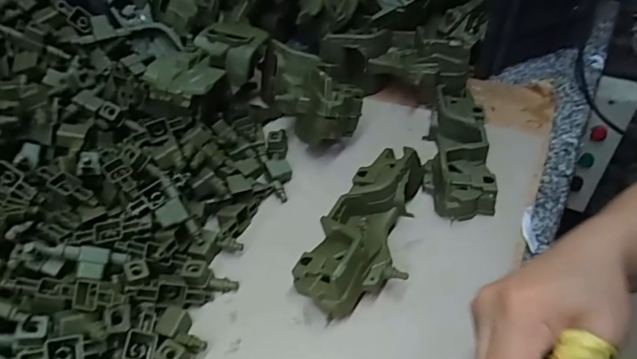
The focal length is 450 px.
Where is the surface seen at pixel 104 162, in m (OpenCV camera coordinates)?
(-0.193, -0.015, 0.408)

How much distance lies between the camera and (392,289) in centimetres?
37.0

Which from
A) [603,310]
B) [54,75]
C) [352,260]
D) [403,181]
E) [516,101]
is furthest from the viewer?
[516,101]

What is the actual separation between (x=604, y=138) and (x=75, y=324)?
35.96 inches

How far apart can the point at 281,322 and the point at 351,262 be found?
0.248 ft

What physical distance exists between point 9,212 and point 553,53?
0.66 metres

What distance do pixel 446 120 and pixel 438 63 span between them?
0.271ft

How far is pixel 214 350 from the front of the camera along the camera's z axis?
13.44 inches

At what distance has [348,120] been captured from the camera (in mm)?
470

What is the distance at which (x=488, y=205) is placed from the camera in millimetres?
416

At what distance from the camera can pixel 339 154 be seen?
0.51 meters

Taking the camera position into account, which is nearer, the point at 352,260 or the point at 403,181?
the point at 352,260

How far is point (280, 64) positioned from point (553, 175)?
31.9 centimetres

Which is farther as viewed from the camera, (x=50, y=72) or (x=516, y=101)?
(x=516, y=101)

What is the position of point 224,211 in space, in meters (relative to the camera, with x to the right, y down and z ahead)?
(-0.089, 0.030, 0.426)

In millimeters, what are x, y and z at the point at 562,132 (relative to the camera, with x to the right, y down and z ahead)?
(277, -53, 517)

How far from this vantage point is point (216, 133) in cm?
49.3

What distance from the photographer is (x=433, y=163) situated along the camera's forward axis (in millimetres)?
466

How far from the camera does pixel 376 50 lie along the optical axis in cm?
55.7

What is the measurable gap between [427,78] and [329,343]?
32.3cm

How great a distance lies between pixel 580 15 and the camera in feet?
2.00

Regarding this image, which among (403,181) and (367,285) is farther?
(403,181)

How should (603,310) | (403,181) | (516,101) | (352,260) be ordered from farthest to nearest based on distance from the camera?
1. (516,101)
2. (403,181)
3. (352,260)
4. (603,310)
